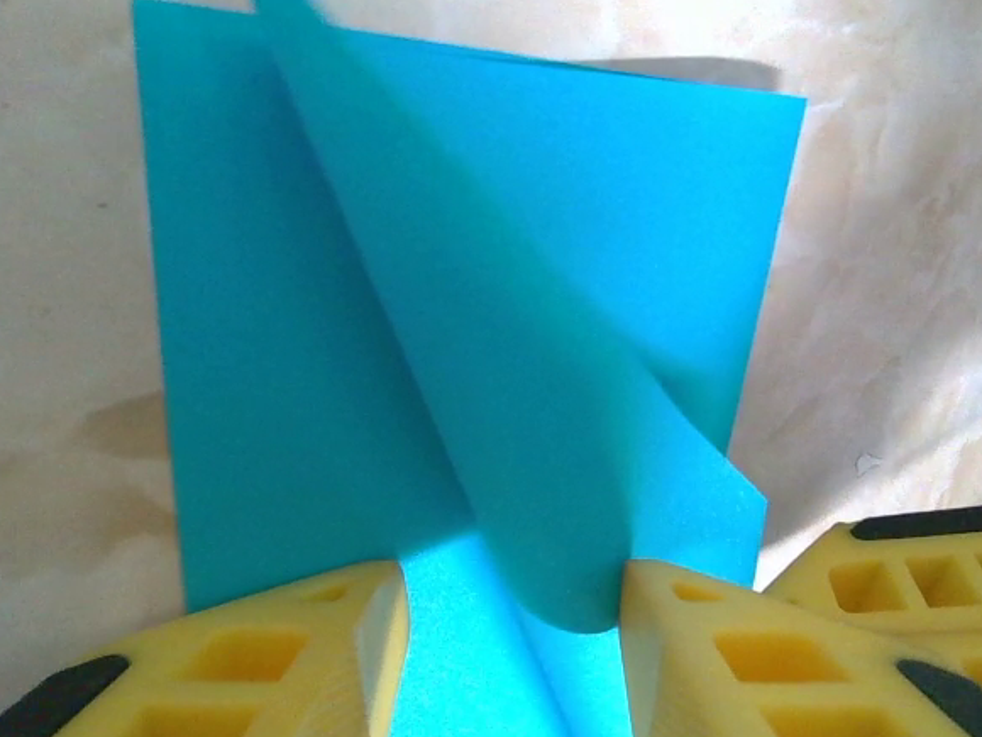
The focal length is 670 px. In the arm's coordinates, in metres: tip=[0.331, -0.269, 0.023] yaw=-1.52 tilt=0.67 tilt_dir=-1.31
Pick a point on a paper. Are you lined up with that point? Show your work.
Paper: at (310, 324)
Spot straight below the gripper: (492, 578)
Error right in the picture ≈ -0.022 m
Error up in the picture ≈ 0.040 m
Picture right, in the arm's axes = (cos(yaw), sin(yaw)) = (cos(-1.52), sin(-1.52)) = (0.051, -0.999)
Picture up, in the arm's axes = (-sin(yaw), cos(yaw)) = (0.999, 0.051)
Move = error right × picture right + error up × picture up = -0.022 × (0.051, -0.999) + 0.040 × (0.999, 0.051) = (0.039, 0.024) m
Goal = tip + move = (0.331, -0.269) + (0.039, 0.024) = (0.370, -0.245) m
Distance to move = √(0.039² + 0.024²) = 0.046 m
Lined up (within 0.02 m)? 0.046 ≥ 0.02, so no
